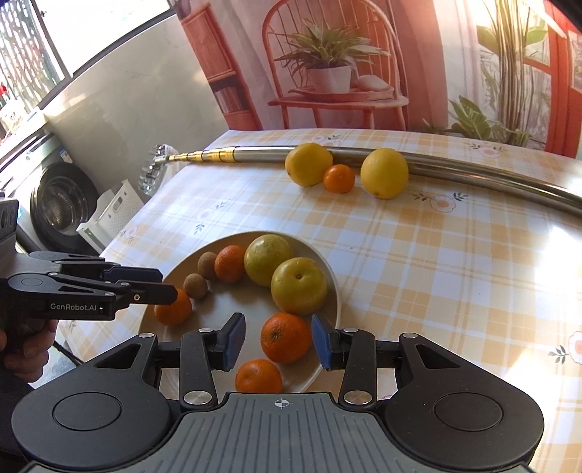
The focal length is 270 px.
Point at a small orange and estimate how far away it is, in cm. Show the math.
Pixel: (339, 178)
Edge pixels: (323, 179), (355, 179)
Apparent size = 355 - 323 = 32 px
True size ~ 3.9 cm
Distance from the camera = focal length * true size / apparent size = 270 * 3.9 / 32 = 32.9 cm
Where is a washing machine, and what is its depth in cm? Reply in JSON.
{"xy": [58, 203], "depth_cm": 113.2}
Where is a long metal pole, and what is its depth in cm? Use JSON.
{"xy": [473, 171], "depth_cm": 24.7}
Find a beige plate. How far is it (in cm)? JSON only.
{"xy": [335, 291], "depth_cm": 20.5}
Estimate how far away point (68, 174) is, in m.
1.06
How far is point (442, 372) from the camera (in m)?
0.06
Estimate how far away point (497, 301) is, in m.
0.17
